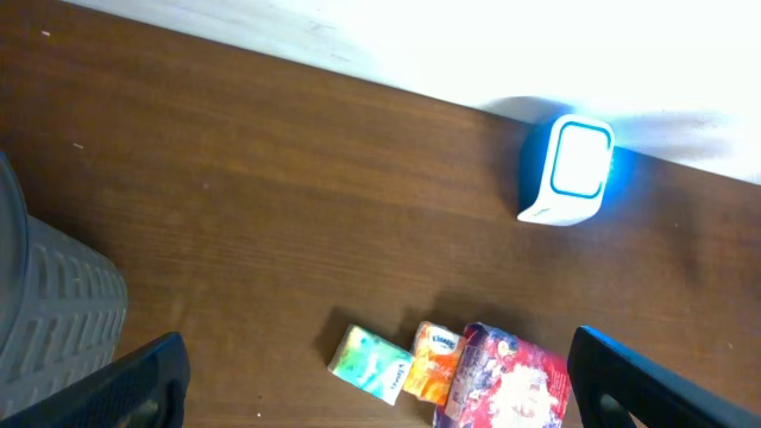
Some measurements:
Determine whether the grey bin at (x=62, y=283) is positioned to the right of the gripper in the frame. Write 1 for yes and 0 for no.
0
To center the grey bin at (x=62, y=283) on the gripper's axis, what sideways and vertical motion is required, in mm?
It's 184 mm to the left and 61 mm down.
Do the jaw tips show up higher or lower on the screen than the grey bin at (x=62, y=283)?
The jaw tips are lower in the 2D image.
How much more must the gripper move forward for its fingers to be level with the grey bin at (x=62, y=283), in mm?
110 mm in the pointing direction.
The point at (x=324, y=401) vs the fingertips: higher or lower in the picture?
In the picture, the point at (x=324, y=401) appears lower than the fingertips.
